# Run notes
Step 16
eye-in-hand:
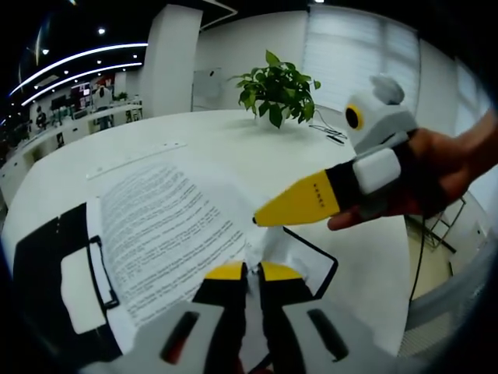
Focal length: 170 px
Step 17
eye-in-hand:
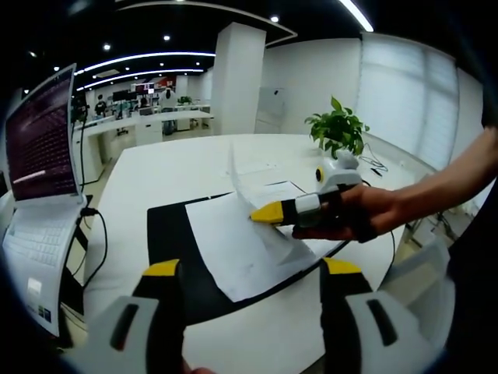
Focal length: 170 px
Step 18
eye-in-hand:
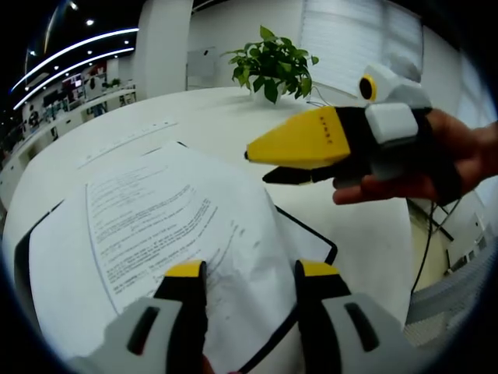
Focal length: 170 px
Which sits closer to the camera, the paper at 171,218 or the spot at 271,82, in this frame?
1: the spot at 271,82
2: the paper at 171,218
2: the paper at 171,218
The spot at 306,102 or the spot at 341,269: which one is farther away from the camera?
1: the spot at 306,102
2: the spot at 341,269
1: the spot at 306,102
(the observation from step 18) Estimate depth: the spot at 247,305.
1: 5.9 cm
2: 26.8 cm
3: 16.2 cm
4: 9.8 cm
4: 9.8 cm
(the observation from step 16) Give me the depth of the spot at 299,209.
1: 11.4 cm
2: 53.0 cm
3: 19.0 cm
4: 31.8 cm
1: 11.4 cm
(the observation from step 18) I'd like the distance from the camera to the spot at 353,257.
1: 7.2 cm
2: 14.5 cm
2: 14.5 cm
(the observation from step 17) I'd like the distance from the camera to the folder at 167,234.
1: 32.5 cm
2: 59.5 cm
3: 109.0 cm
1: 32.5 cm
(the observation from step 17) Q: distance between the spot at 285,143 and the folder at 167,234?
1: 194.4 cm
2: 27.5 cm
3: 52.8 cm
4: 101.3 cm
4: 101.3 cm
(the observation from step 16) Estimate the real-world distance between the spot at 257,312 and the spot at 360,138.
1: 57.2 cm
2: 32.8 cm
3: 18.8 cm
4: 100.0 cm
3: 18.8 cm
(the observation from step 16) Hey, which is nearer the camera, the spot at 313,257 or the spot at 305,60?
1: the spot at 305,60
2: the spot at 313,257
2: the spot at 313,257
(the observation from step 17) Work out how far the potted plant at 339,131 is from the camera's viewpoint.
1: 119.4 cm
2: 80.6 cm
2: 80.6 cm
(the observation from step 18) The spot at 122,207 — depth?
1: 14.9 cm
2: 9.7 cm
1: 14.9 cm
